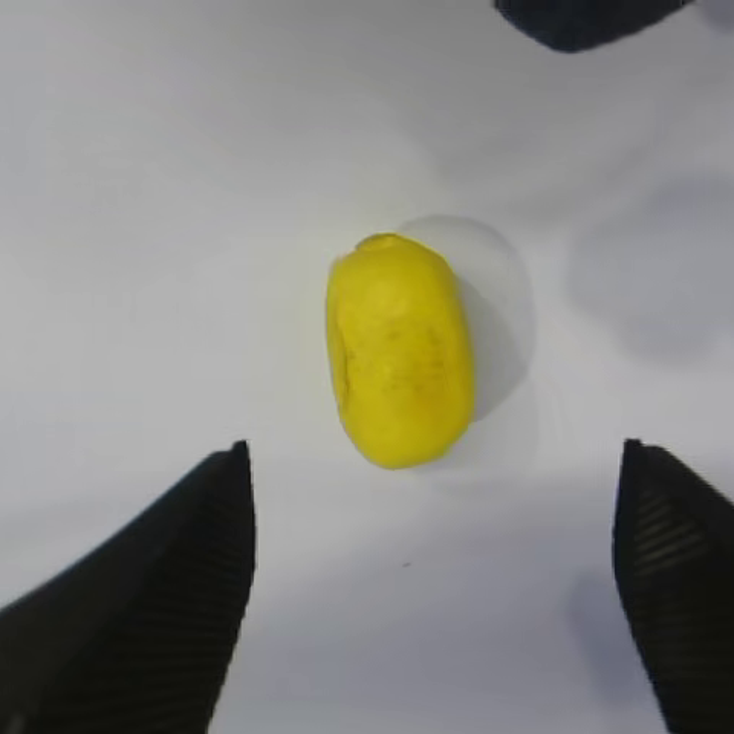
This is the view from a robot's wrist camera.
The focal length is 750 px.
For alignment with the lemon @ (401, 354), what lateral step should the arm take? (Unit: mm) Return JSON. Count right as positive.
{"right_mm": -7}
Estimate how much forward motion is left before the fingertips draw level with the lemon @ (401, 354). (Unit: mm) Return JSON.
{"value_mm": 81}
